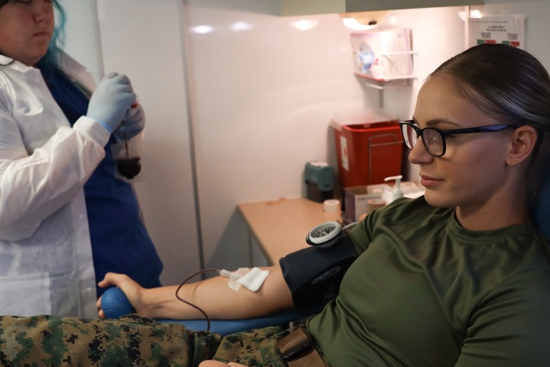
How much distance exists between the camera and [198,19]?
8.13 ft

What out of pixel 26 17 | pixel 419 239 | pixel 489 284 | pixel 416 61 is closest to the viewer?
pixel 489 284

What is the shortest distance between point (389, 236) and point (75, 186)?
81 cm

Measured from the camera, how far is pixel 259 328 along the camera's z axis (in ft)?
5.22

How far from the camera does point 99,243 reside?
1.88 metres

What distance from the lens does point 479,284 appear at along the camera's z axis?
115cm

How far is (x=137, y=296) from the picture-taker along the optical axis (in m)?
1.67

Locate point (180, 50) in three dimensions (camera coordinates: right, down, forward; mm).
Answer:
(-362, -506, 2473)

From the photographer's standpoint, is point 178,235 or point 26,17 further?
point 178,235

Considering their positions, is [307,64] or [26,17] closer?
[26,17]

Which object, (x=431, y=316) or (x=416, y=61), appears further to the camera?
(x=416, y=61)

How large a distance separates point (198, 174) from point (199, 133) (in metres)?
0.17

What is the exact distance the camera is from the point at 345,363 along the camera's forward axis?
1.30m

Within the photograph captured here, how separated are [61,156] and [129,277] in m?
0.42

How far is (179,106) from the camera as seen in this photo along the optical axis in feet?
8.27

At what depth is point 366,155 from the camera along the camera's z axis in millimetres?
2458

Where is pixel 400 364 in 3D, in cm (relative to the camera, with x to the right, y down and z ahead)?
(24, 35, 123)

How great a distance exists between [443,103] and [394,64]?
1.20 m

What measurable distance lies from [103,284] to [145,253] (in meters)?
0.29

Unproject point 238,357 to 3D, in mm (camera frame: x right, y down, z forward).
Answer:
(-81, 384, 1416)

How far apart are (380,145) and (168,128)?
819mm

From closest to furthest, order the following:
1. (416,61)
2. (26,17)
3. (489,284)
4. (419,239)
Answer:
(489,284) < (419,239) < (26,17) < (416,61)

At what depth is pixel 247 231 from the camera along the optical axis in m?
2.72
